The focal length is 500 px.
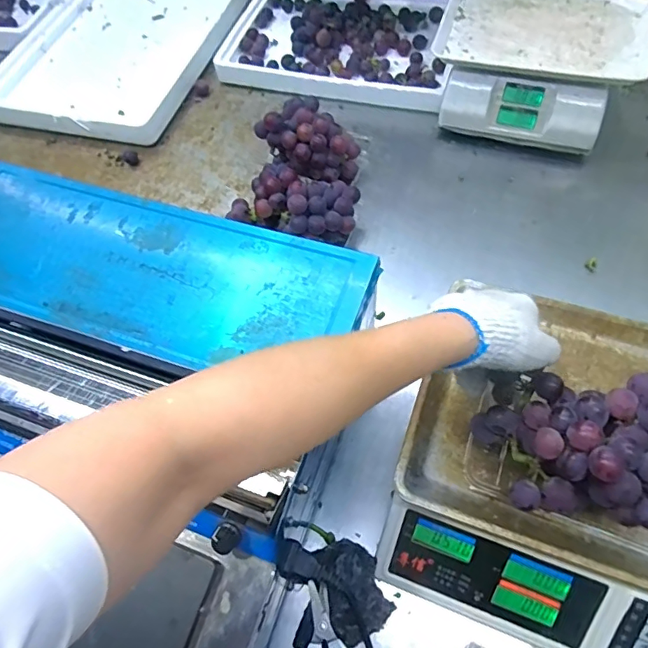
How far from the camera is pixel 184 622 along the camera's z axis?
414mm

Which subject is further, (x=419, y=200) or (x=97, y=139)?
(x=97, y=139)

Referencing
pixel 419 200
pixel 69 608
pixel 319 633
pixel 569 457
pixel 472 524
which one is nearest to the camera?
pixel 69 608

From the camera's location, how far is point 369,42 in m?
0.94

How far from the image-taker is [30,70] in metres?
1.01

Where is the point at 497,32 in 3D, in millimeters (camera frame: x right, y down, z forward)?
(269, -454, 773)

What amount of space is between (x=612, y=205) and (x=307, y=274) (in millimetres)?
528

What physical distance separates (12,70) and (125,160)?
38.5 centimetres

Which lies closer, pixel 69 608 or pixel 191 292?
pixel 69 608

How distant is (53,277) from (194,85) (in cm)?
58.3

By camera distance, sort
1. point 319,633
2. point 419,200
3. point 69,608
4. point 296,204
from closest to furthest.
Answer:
1. point 69,608
2. point 319,633
3. point 296,204
4. point 419,200

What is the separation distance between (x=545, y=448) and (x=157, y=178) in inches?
28.33

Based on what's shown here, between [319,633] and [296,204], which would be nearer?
[319,633]

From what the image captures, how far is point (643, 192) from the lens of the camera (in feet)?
2.48

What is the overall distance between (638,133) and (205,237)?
0.73m

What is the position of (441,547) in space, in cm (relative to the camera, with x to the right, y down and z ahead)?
(11.1, 21.1, 47.5)

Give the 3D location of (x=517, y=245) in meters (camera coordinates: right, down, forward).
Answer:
(0.275, -0.112, 0.709)

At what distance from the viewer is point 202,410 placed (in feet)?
0.80

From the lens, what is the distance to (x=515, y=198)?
2.488ft

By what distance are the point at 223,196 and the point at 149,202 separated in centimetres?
24.3

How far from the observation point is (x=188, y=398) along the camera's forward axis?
0.25 metres

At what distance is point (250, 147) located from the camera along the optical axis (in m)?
0.86

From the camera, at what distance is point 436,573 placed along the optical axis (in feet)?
1.58
